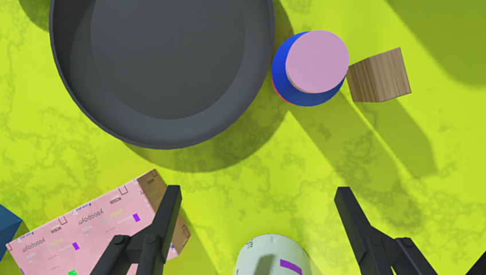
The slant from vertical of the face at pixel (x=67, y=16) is 51 degrees.
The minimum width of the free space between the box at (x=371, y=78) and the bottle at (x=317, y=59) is 1.8cm.
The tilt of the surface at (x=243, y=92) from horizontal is 33 degrees.
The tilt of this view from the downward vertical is 11 degrees.
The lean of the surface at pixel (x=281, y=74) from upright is 24 degrees.
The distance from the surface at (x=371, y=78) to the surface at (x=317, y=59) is 6.9cm.
